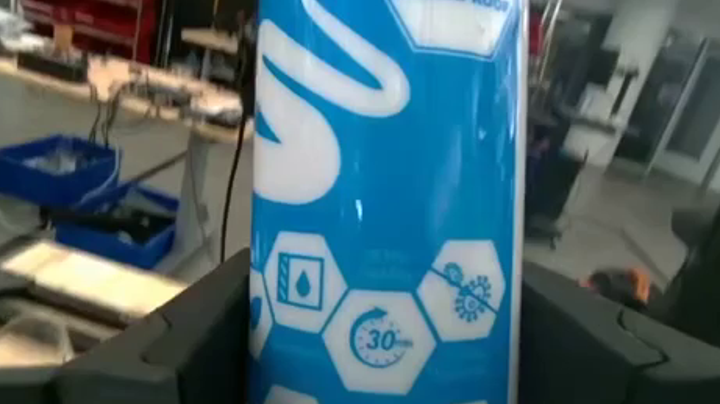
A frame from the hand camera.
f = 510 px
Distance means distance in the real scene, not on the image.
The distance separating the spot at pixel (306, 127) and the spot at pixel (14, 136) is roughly 342 centimetres.
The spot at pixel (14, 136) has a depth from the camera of 281 centimetres.
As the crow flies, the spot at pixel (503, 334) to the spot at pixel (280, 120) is 5 centimetres.
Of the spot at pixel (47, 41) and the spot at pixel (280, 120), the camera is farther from the spot at pixel (47, 41).
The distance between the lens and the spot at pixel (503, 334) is 8 centimetres.
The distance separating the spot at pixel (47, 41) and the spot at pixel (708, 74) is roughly 488 centimetres.
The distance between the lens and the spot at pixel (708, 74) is 437 centimetres.
